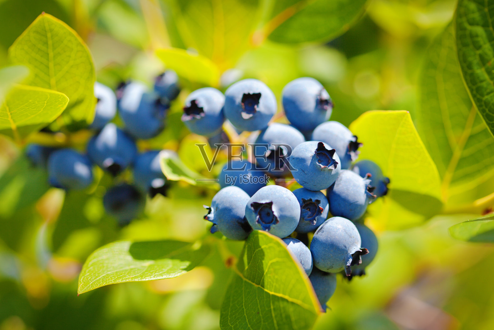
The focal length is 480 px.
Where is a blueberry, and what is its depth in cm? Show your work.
Location: (337, 246)
Edge pixels: (334, 272), (339, 216)
Size in the image = sqrt((339 - 334)^2 + (272 - 216)^2) = 56 px
Actual size ≈ 1.5 cm
Distance from the camera = focal length * actual size / size in the image = 480 * 1.5 / 56 = 12.9 cm
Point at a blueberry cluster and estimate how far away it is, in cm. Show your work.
Location: (300, 160)
Edge pixels: (229, 87), (363, 273)
Size in the image = sqrt((363 - 229)^2 + (273 - 87)^2) = 229 px
Actual size ≈ 6.8 cm
Distance from the camera = focal length * actual size / size in the image = 480 * 6.8 / 229 = 14.3 cm
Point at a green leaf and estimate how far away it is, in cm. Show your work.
Location: (140, 262)
Edge pixels: (80, 272), (209, 250)
Size in the image = sqrt((209 - 80)^2 + (272 - 250)^2) = 131 px
Actual size ≈ 4.0 cm
Distance from the camera = focal length * actual size / size in the image = 480 * 4.0 / 131 = 14.7 cm
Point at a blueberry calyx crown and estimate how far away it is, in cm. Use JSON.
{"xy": [265, 215], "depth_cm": 13.0}
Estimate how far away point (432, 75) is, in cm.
17.6
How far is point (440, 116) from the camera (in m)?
0.18
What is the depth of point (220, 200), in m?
0.14
